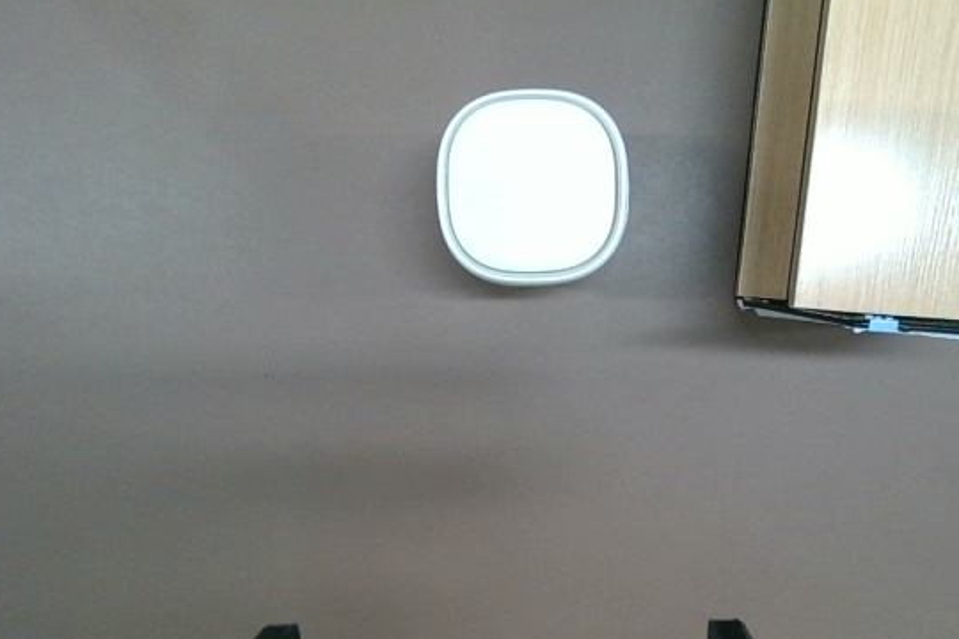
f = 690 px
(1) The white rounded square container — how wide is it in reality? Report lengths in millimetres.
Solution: Maybe 131 mm.
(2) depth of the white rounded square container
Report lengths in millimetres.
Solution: The white rounded square container sits about 467 mm away.
